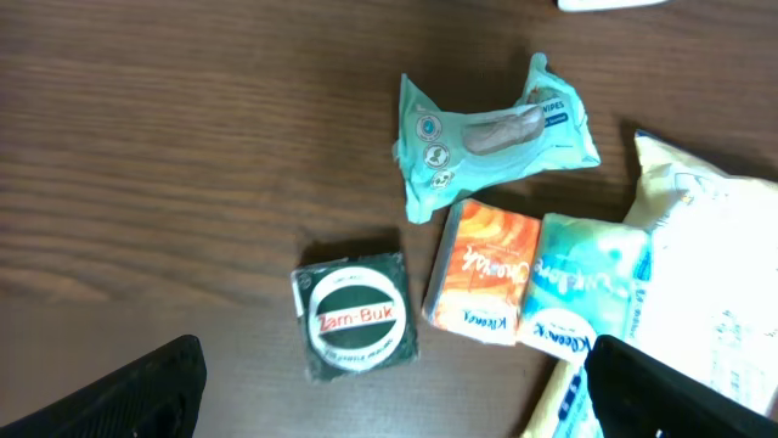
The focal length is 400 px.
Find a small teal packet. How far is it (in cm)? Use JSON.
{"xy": [463, 152], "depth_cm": 20.9}
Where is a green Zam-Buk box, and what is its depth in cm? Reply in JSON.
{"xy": [355, 315], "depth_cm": 21.5}
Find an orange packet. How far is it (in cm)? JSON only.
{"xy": [488, 248], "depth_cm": 21.7}
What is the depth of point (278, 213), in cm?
24.1
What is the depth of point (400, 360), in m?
0.217
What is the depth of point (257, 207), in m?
0.240
